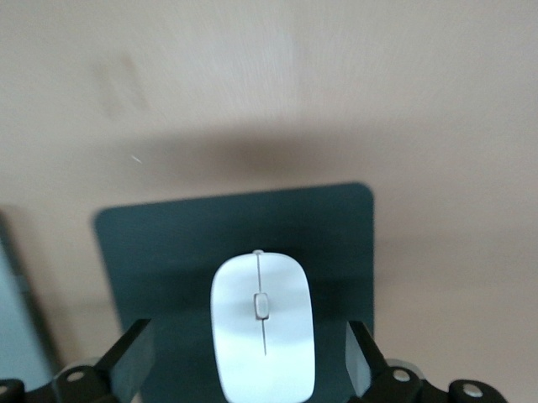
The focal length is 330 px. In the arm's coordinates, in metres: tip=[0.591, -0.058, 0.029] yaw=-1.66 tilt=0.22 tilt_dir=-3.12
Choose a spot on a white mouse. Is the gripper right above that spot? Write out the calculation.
White mouse: pixel (261, 293)
Spot straight below the gripper: (252, 302)
Error right in the picture ≈ 0.006 m
Error up in the picture ≈ 0.005 m
Picture right, in the arm's axes = (cos(yaw), sin(yaw)) = (cos(-1.66), sin(-1.66)) = (-0.089, -0.996)
Picture up, in the arm's axes = (-sin(yaw), cos(yaw)) = (0.996, -0.089)
Move = error right * picture right + error up * picture up = 0.006 * (-0.089, -0.996) + 0.005 * (0.996, -0.089) = (0.004, -0.006) m
Target = tip + move = (0.591, -0.058) + (0.004, -0.006) = (0.595, -0.064) m
Distance to move = sqrt(0.004^2 + (-0.006)^2) = 0.007 m
Lined up (within 0.02 m)? 0.007 < 0.02, so yes
